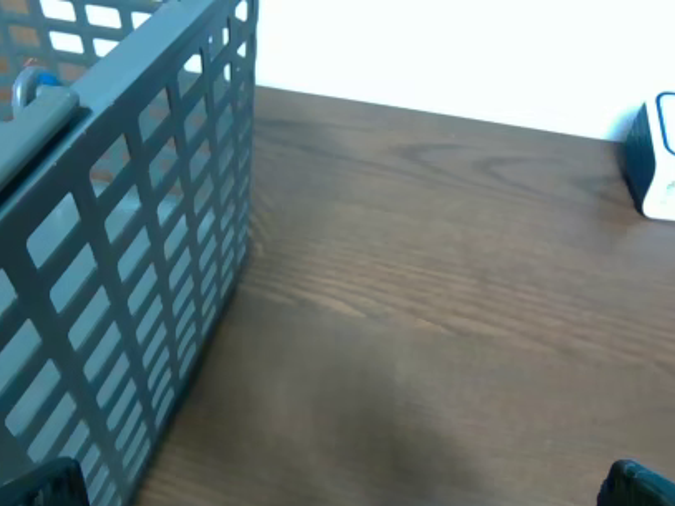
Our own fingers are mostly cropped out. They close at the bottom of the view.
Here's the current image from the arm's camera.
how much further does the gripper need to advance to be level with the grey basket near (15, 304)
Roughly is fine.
approximately 7 centimeters
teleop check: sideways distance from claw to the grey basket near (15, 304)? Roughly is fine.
9 centimeters left
